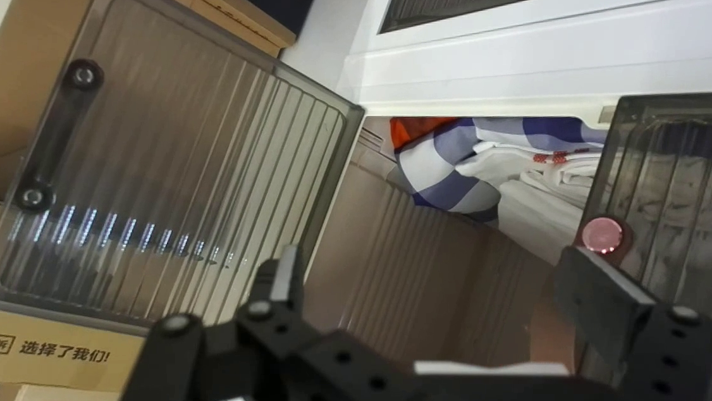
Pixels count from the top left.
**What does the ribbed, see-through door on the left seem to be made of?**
It seems to be made of translucent plastic.

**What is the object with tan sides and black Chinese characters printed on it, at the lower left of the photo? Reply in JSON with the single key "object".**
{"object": "cardboard box"}

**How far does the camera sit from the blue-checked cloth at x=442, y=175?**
Approx. 39.4 centimetres

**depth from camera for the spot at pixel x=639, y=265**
Approx. 18.4 centimetres

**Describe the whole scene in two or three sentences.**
A black gripper reaches toward an open storage cabinet with ribbed, see-through doors swung to either side. Inside are folded white fabrics, a blue-and-white checked fabric and a bit of something orange-red. Cardboard boxes sit to the left of the cabinet.

